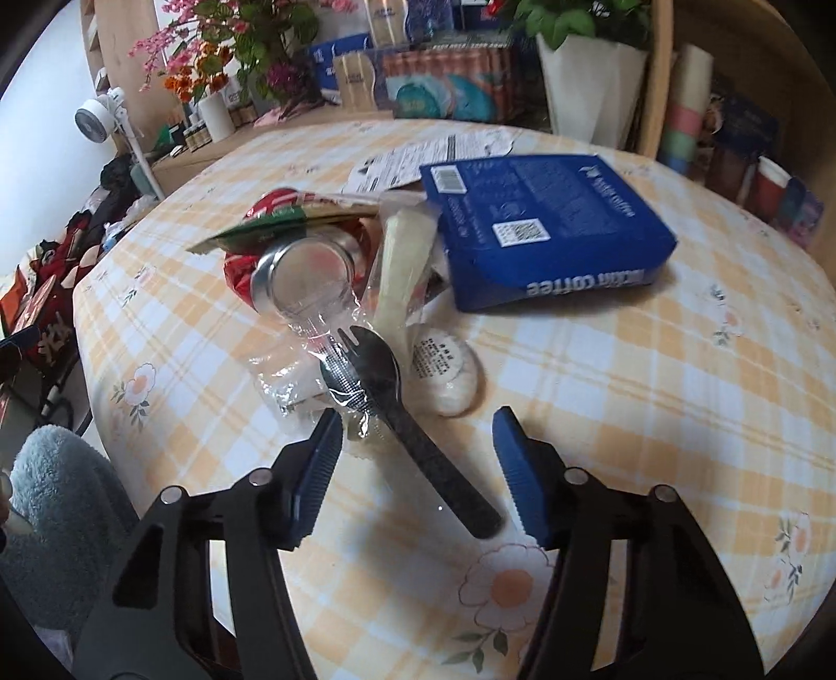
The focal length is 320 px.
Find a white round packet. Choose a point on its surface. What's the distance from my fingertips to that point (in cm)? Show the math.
Where the fingertips would meet: pixel (421, 424), depth ≈ 12.9 cm
White round packet: pixel (444, 371), depth ≈ 14.4 cm
Forward = object depth - fingertip depth = 14.4 - 12.9 = 1.5 cm
Right of the fingertips ≈ 1.0 cm
Down from the fingertips ≈ -2.1 cm
Distance = √(forward² + right² + down²) = √(1.5² + 1.0² + (-2.1)²) = 2.8 cm
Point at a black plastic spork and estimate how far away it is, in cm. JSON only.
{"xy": [413, 434], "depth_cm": 11.6}
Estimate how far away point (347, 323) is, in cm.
13.6
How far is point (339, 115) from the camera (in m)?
0.656
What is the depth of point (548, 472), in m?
0.076
